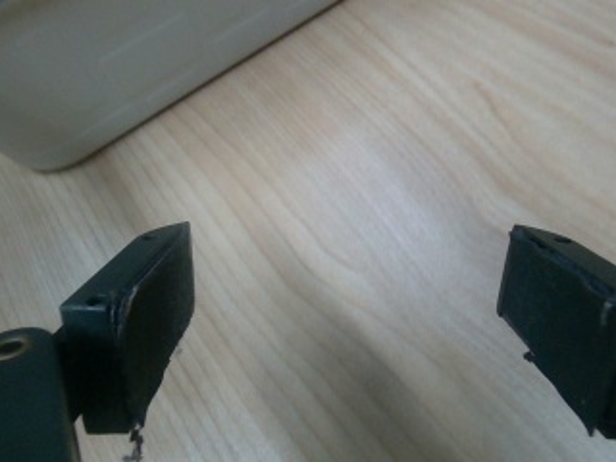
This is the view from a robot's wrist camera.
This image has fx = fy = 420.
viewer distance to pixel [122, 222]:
17.3 cm
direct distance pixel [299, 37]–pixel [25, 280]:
16.5 cm
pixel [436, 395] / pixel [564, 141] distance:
11.0 cm
